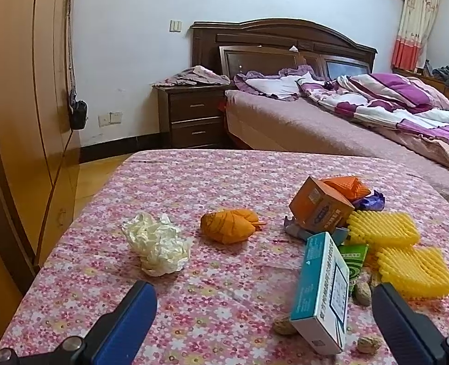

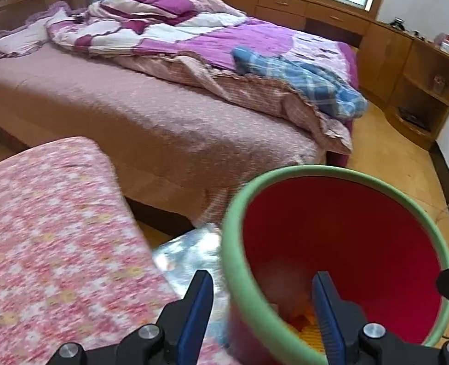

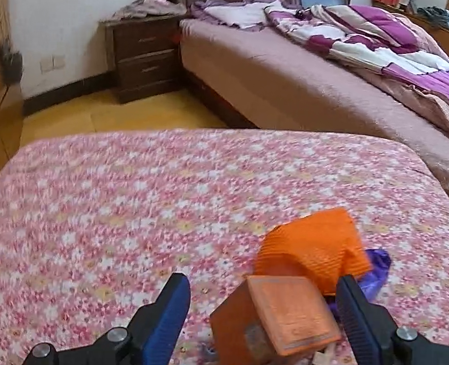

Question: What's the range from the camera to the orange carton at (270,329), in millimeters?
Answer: 112

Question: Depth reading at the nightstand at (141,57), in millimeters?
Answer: 1510

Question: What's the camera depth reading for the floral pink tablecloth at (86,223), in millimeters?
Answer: 230

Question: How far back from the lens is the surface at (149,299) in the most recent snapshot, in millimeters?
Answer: 180

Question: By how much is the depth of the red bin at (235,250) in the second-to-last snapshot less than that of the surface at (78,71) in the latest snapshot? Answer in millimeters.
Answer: 1428

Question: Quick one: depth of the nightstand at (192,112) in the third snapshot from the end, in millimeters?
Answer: 1872

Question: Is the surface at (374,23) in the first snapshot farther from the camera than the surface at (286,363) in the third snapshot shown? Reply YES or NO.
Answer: YES

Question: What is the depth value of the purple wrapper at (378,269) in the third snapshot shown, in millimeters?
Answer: 170

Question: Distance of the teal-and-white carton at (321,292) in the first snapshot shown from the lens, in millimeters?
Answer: 169

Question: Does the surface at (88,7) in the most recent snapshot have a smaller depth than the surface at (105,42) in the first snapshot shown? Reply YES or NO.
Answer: YES

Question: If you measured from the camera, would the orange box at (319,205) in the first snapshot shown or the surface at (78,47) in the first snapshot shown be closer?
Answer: orange box at (319,205) in the first snapshot shown

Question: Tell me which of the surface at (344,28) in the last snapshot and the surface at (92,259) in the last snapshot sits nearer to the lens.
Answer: surface at (92,259) in the last snapshot

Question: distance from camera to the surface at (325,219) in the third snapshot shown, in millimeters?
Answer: 199

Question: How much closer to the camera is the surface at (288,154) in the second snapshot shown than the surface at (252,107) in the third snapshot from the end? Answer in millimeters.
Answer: 1036

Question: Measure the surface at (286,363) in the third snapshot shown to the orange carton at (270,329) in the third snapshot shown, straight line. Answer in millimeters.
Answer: 26

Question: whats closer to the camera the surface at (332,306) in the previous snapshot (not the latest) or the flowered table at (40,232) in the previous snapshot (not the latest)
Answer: surface at (332,306) in the previous snapshot (not the latest)

